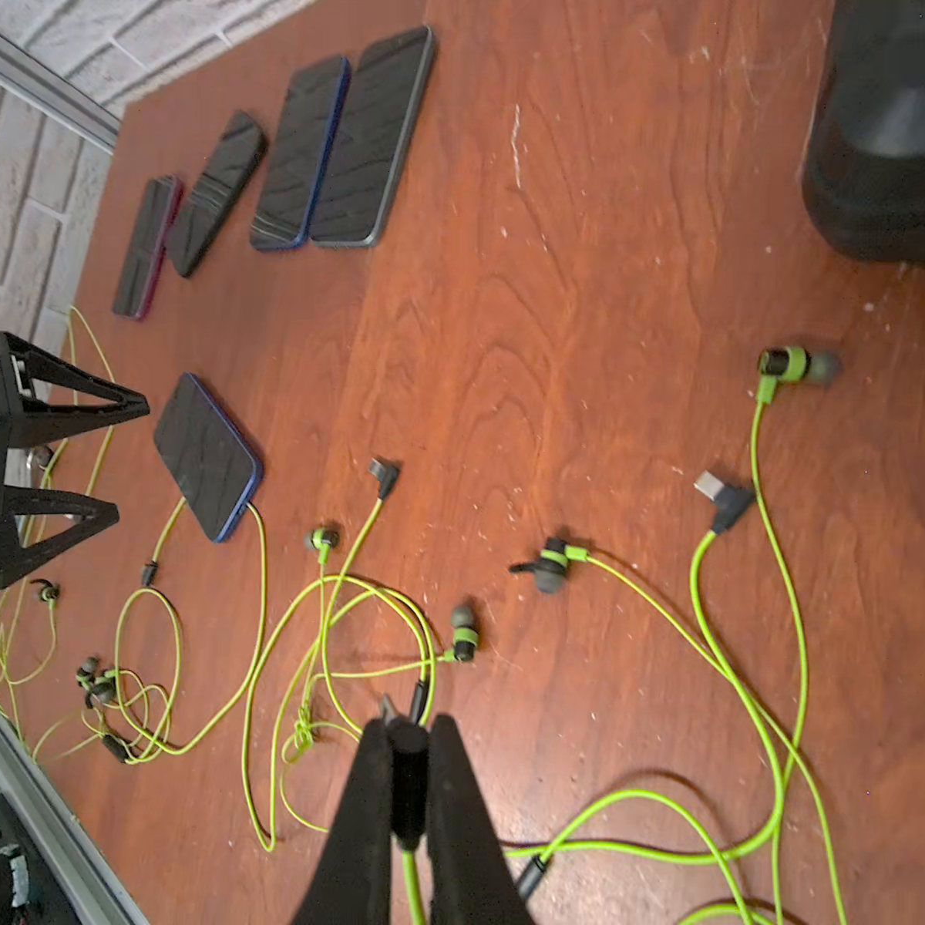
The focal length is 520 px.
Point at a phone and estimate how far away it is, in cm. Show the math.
Position in the image: (317, 88)
Edge pixels: (274, 250), (324, 60)
Size in the image = sqrt((324 - 274)^2 + (250 - 60)^2) = 196 px
True size ≈ 15.0 cm
Distance from the camera = focal length * true size / size in the image = 520 * 15.0 / 196 = 39.8 cm
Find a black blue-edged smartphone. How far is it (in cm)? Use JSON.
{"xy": [204, 451], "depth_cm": 41.8}
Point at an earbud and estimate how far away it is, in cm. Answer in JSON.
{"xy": [785, 364], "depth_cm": 19.3}
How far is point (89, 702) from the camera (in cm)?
44.3
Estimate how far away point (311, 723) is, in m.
0.305
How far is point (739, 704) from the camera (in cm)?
19.3
